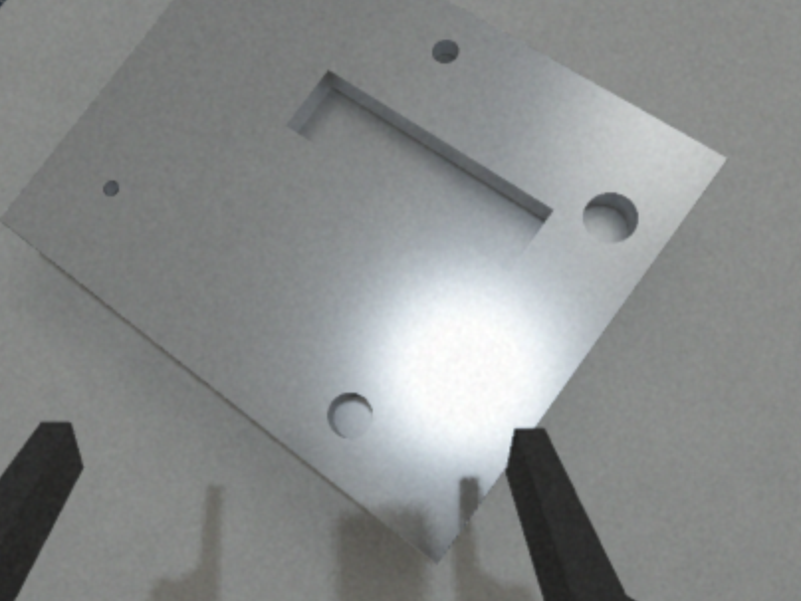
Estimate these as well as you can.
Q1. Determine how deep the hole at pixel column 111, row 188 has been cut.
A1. about 8 millimetres

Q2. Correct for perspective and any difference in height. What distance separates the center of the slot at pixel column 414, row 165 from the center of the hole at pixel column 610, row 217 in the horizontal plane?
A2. about 71 millimetres

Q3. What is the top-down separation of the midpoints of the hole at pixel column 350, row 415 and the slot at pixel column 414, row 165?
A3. about 93 millimetres

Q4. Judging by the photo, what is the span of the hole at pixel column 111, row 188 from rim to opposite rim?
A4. about 7 millimetres

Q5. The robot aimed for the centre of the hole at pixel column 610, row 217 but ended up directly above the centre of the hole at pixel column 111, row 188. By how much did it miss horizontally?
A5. about 185 millimetres

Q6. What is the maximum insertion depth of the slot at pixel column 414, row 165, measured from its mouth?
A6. about 12 millimetres

